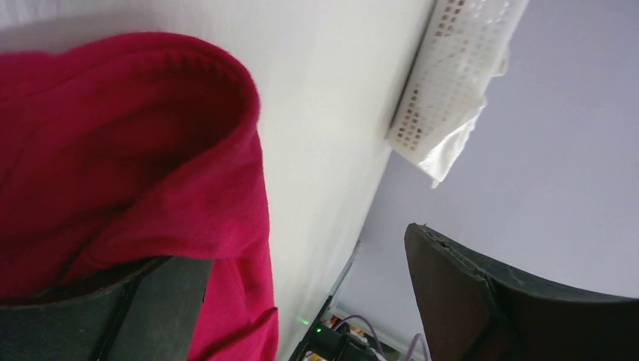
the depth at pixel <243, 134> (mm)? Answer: 103mm
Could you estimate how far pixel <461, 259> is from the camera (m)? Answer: 0.093m
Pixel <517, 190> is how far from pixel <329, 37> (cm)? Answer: 70.4cm
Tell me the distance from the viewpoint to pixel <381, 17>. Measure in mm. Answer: 257mm
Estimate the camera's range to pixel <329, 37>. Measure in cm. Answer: 18.3cm
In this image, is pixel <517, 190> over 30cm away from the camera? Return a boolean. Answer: True
